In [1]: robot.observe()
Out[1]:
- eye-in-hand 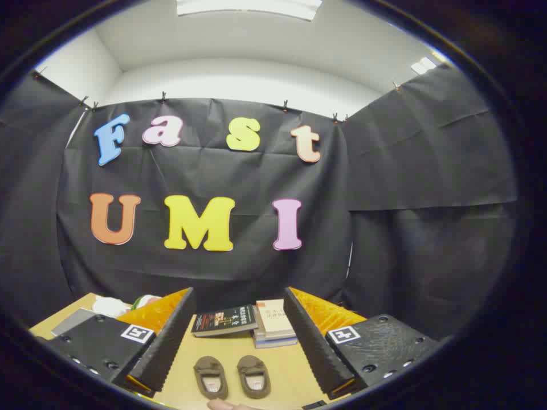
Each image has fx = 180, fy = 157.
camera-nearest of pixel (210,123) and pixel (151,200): Pixel (151,200)
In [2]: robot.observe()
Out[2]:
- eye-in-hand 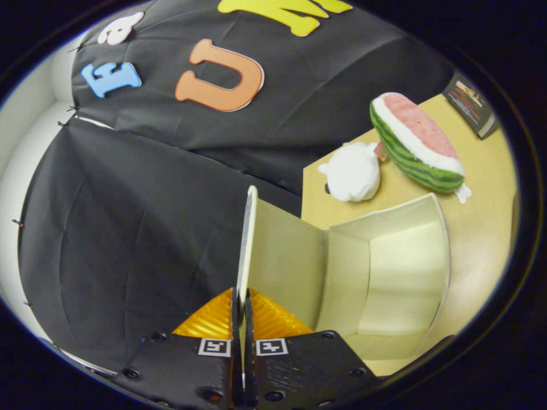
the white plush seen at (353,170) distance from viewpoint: 40.6 centimeters
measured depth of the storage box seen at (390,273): 30.1 centimeters
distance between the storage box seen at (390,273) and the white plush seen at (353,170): 28.2 centimeters
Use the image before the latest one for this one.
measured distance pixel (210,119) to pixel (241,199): 58.1 centimeters
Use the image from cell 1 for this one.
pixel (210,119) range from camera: 92.4 centimeters
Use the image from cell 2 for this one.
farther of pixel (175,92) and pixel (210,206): Pixel (210,206)
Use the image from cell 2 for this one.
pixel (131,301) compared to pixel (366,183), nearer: Pixel (366,183)
